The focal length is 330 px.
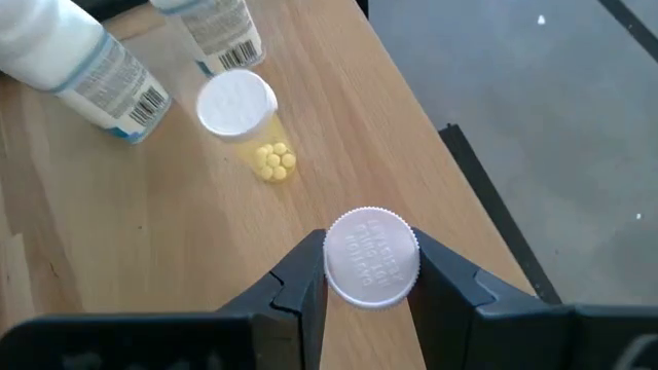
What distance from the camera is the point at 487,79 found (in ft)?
4.192

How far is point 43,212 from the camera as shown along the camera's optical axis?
333 millimetres

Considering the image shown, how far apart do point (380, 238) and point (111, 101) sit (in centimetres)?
14.7

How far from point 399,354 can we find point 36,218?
381 mm

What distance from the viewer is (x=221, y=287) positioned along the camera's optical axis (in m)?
0.156

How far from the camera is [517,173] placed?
1162mm

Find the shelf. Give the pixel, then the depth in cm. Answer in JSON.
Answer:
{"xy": [122, 206], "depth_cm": 17.0}

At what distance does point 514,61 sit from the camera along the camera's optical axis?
1.292m

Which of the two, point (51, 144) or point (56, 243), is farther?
point (56, 243)

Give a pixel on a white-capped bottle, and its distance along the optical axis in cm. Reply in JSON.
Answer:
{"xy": [371, 256], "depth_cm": 8.4}

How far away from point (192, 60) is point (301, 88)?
0.224 feet

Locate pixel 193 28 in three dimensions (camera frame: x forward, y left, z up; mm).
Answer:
(147, 63, 70)

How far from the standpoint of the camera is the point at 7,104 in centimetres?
37.3

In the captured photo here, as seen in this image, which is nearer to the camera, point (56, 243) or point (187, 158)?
point (187, 158)

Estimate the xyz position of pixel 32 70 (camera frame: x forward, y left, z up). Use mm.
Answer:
(129, 118, 45)

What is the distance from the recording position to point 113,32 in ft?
1.281

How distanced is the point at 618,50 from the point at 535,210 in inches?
29.43

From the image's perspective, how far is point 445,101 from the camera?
126.5 centimetres

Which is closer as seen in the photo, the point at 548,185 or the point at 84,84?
the point at 84,84
